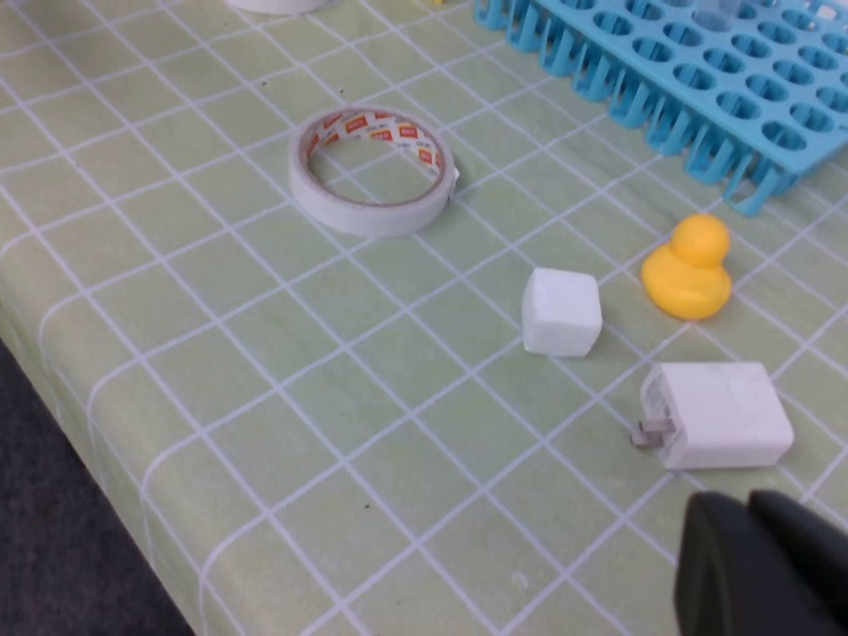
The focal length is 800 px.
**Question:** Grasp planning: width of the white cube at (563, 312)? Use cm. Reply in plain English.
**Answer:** The white cube at (563, 312) has a width of 4.1 centimeters.

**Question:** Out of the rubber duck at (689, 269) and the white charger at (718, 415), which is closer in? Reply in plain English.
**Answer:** Comparing the rubber duck at (689, 269) with the white charger at (718, 415), the nearer to the camera is the white charger.

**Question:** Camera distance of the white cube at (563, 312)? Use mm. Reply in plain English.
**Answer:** The range from the camera to the white cube at (563, 312) is 398 millimeters.

